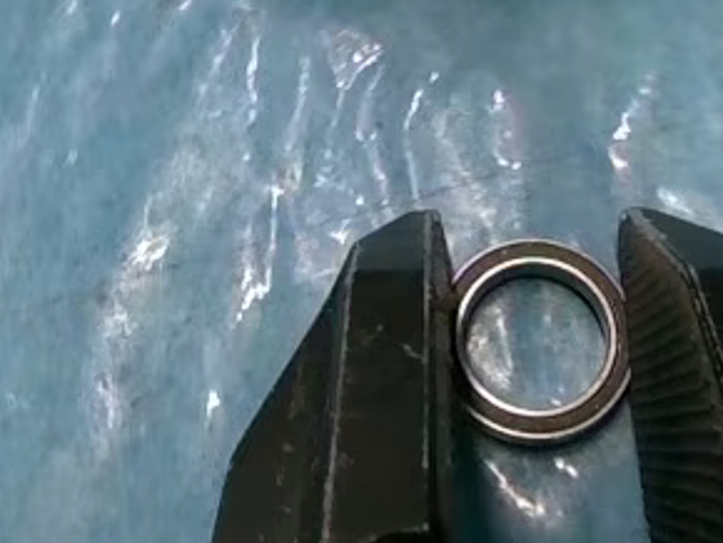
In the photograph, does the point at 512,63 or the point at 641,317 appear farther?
the point at 512,63

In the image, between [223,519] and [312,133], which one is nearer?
[223,519]

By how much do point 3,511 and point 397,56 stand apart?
6.3 cm

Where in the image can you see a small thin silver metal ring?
(542, 342)

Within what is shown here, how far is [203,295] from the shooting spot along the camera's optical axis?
10.7cm

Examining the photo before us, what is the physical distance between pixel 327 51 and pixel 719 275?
5.5 centimetres

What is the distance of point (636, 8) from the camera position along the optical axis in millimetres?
113

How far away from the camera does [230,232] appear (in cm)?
10.8

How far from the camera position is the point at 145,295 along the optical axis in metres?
0.107

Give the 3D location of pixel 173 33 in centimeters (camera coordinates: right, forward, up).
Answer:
(-2.3, 11.7, 2.9)

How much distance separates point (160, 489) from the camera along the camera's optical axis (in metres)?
0.100

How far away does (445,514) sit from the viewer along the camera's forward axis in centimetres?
6.5

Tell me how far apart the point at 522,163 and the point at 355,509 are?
5.5 cm

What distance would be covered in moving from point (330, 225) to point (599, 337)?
31mm

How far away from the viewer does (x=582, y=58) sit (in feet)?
0.365

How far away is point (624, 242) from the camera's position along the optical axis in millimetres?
98

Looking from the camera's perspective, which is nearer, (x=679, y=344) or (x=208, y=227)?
(x=679, y=344)

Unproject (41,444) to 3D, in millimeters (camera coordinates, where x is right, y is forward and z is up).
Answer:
(-32, 103, -17)
